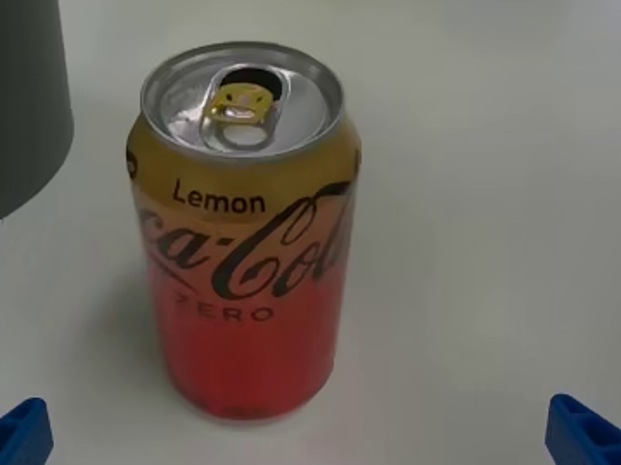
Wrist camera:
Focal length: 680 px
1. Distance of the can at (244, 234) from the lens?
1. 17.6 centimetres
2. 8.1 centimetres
1
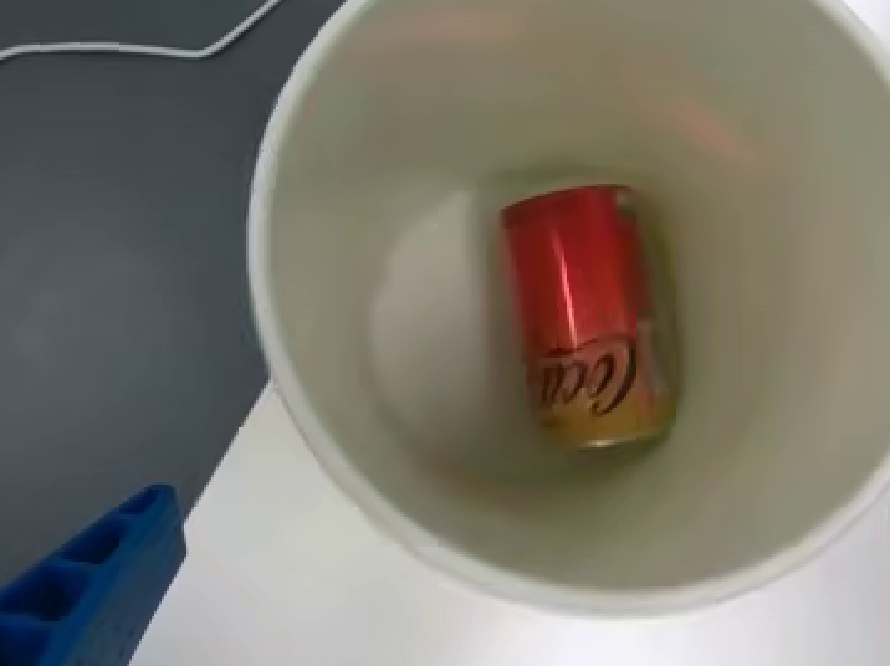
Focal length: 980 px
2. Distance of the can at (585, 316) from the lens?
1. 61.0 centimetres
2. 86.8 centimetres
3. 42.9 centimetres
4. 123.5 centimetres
3
